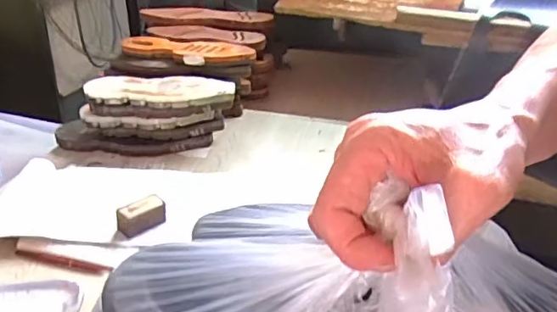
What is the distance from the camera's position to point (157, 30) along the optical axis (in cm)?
125.9

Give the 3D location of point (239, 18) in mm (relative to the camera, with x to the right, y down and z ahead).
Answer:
(-91, -324, 1301)

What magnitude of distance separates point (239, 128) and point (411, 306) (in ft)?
3.092

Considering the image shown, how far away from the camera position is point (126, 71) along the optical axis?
1.140 metres

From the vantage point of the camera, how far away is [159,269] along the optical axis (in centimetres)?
33.4

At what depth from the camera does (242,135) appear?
1126mm

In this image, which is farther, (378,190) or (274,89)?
(274,89)

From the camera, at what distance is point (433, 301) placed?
0.695 feet

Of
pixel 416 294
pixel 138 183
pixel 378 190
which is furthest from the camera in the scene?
pixel 138 183

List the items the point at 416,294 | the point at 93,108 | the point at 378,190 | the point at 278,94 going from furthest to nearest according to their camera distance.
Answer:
the point at 278,94
the point at 93,108
the point at 378,190
the point at 416,294

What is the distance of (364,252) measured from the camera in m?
0.247

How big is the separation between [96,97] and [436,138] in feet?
2.842

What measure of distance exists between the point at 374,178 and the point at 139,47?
100.1cm

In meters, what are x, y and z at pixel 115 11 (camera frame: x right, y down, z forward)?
(-0.535, -0.477, 1.825)

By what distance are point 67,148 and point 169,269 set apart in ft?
2.607

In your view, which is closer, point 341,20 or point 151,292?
point 151,292

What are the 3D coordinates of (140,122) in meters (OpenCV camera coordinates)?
(-0.253, -0.062, 1.017)

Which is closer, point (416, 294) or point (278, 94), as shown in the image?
point (416, 294)

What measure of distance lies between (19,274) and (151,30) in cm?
70.4

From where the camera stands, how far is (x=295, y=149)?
3.512 feet

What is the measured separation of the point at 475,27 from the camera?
1.099 meters

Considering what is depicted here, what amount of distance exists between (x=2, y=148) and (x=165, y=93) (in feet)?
3.317

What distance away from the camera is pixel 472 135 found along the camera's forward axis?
0.260m
